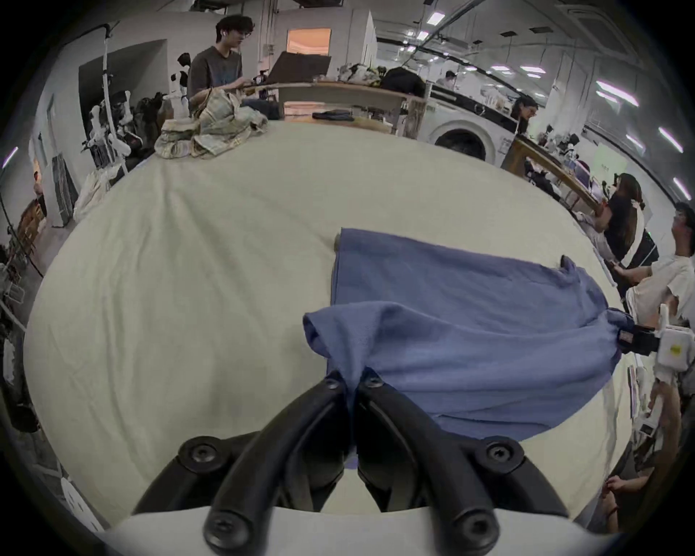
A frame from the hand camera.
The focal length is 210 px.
1. nearer the camera? pixel [214, 166] or pixel [384, 138]
Use a full sentence.
The nearer to the camera, of pixel [214, 166] and pixel [384, 138], is pixel [214, 166].
2. nearer the camera? pixel [342, 294] or pixel [306, 146]
Use a full sentence.
The nearer to the camera, of pixel [342, 294] and pixel [306, 146], is pixel [342, 294].
3. nearer the camera? pixel [203, 125] or pixel [386, 297]
Use a full sentence.
The nearer to the camera, of pixel [203, 125] and pixel [386, 297], is pixel [386, 297].
